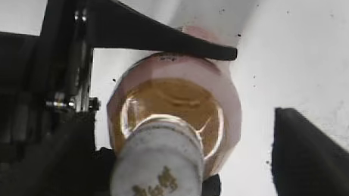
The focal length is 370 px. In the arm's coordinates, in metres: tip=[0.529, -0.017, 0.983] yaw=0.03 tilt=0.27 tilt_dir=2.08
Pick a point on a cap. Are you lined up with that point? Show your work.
Cap: pixel (158, 176)
Where the gripper would land: (187, 131)
Gap right in the image ≈ -0.008 m
Gap up in the image ≈ -0.010 m
Image right, in the arm's axes = (cos(yaw), sin(yaw)) = (cos(0.03), sin(0.03)) = (1.000, 0.030)
Image up, in the arm's axes = (-sin(yaw), cos(yaw)) = (-0.030, 1.000)
Move = gap right × image right + gap up × image up = -0.008 × (1.000, 0.030) + (-0.010) × (-0.030, 1.000) = (-0.008, -0.010) m
New position = tip + move = (0.529, -0.017) + (-0.008, -0.010) = (0.521, -0.027) m
Length of the move = √((-0.008)² + (-0.010)²) = 0.013 m
Lined up (within 0.02 m)? 0.013 < 0.02, so yes
